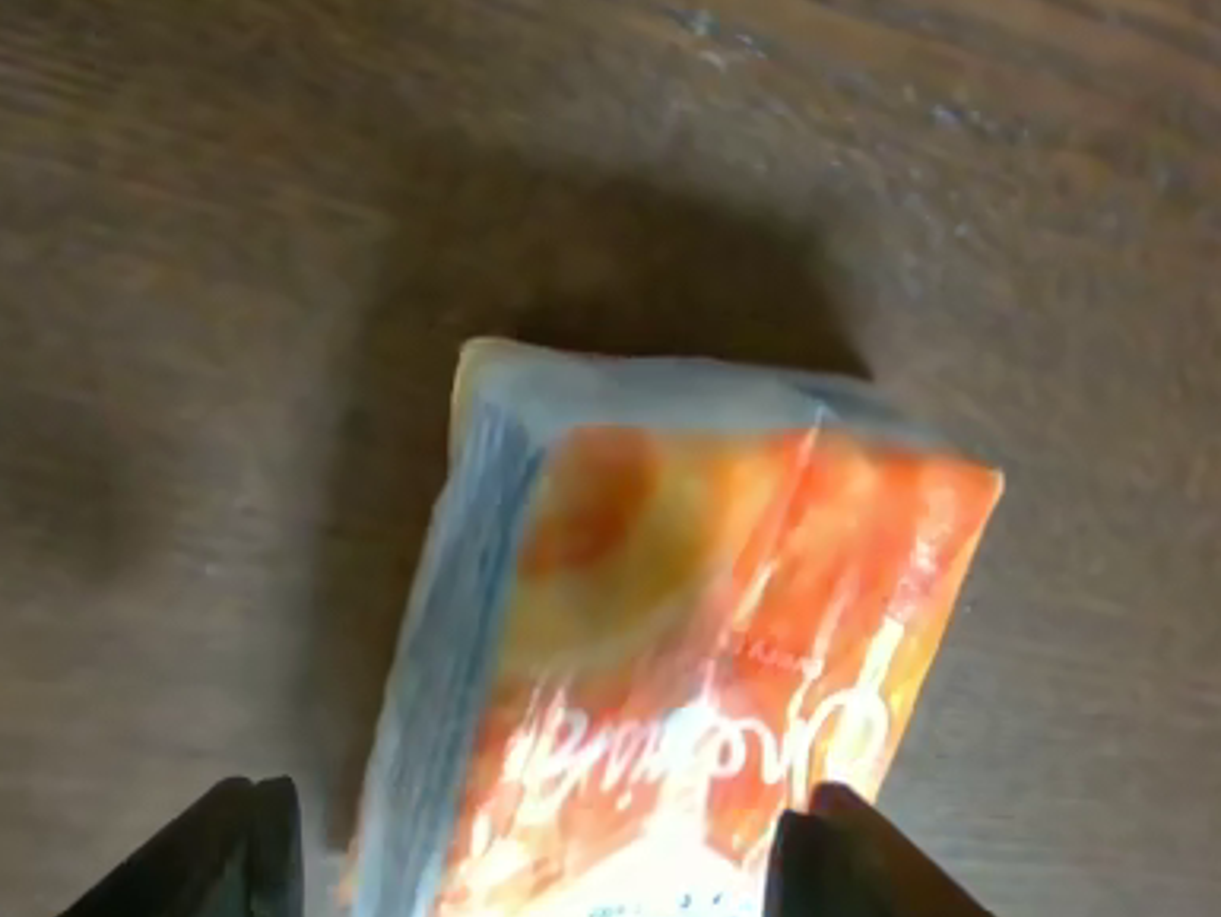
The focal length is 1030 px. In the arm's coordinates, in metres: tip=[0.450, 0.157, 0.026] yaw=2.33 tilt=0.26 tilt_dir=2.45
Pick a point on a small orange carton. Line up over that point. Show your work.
Small orange carton: at (705, 686)
Spot straight below the gripper: (515, 832)
Error right in the picture ≈ 0.019 m
Error up in the picture ≈ 0.012 m
Picture right, in the arm's axes = (cos(yaw), sin(yaw)) = (cos(2.33), sin(2.33)) = (-0.688, 0.725)
Picture up, in the arm's axes = (-sin(yaw), cos(yaw)) = (-0.725, -0.688)
Move = error right × picture right + error up × picture up = 0.019 × (-0.688, 0.725) + 0.012 × (-0.725, -0.688) = (-0.022, 0.006) m
New position = tip + move = (0.450, 0.157) + (-0.022, 0.006) = (0.428, 0.163) m
Distance to move = √((-0.022)² + 0.006²) = 0.023 m
Lined up to begin with (within 0.02 m)? 0.023 ≥ 0.02, so no
